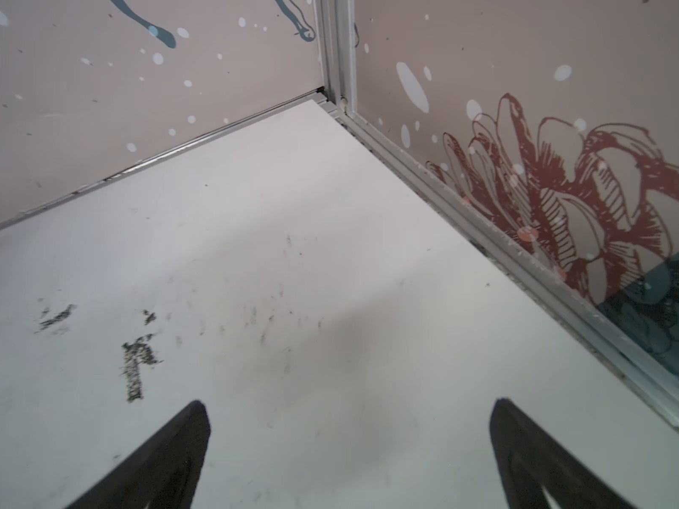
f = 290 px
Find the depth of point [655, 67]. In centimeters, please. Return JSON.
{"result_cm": 16.0}
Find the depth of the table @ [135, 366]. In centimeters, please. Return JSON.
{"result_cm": 22.6}
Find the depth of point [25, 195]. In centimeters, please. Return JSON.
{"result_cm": 34.2}
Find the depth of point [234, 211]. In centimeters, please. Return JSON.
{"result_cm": 30.6}
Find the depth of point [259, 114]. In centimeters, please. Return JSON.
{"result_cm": 42.3}
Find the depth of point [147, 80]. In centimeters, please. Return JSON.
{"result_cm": 33.7}
